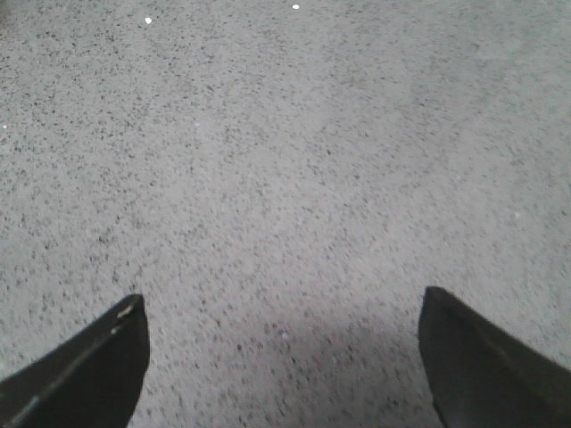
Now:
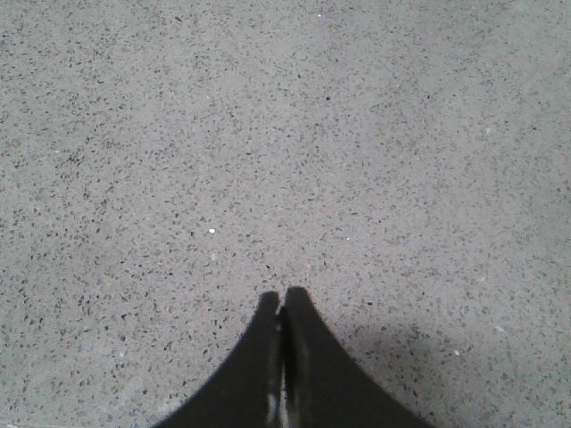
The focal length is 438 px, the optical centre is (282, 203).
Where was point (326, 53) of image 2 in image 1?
[356, 127]
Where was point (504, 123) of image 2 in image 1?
[534, 208]
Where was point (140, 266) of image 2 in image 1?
[166, 358]
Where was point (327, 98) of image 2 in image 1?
[356, 176]
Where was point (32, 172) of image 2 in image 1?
[62, 253]
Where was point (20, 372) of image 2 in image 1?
out of view
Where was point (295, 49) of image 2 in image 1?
[325, 122]
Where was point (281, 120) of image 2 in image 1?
[309, 200]
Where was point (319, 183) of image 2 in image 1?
[347, 269]
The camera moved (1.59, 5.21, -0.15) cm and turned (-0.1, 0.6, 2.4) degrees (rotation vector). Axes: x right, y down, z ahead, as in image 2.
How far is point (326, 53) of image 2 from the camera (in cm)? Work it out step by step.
Same point in image 1: (356, 127)
Lens distortion: small
With the camera's turn undone = (356, 127) rotated by (0.1, -0.6, -2.4) degrees = (348, 123)
Disparity in y = 123 - 53 = 70 px
Pixels from centre = 123 - 203 = -80 px
Depth = (focal length × move down - pixels from centre × move ahead) / disparity = (438 × 5.21 - (-80) × (-0.15)) / 70 = (2281.98 - 12) / 70 = 2269.98 / 70 = 32.4 cm
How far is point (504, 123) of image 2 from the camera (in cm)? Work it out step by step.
Same point in image 1: (534, 208)
Lens distortion: small
With the camera's turn undone = (534, 208) rotated by (0.1, -0.6, -2.4) degrees = (528, 197)
Disparity in y = 197 - 123 = 74 px
Pixels from centre = 197 - 203 = -6 px
Depth = (focal length × move down - pixels from centre × move ahead) / disparity = (438 × 5.21 - (-6) × (-0.15)) / 74 = (2281.98 - 0.9) / 74 = 2281.08 / 74 = 30.8 cm
